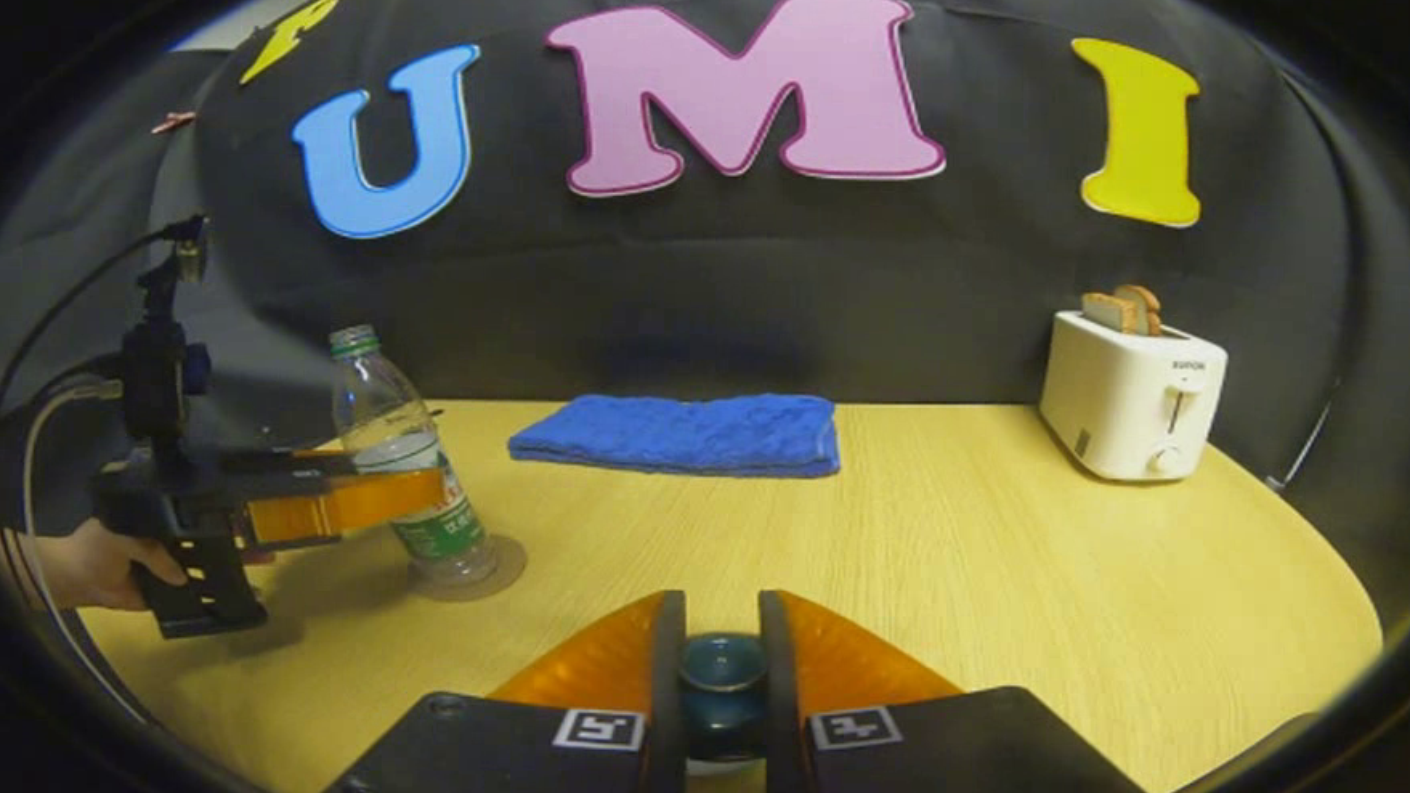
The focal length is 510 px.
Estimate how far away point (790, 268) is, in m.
0.520
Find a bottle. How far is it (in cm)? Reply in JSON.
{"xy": [384, 419], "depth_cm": 25.3}
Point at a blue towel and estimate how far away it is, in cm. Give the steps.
Location: (769, 432)
Endpoints: (515, 435), (834, 435)
Size in the image = 834 - 515 = 319 px
Real size ≈ 33.2 cm
Distance from the camera = focal length · real size / size in the image = 510 · 33.2 / 319 = 53.1 cm
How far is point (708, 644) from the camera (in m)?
0.114
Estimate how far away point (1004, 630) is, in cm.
24.7
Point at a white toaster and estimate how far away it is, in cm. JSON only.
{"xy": [1133, 384], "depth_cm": 33.9}
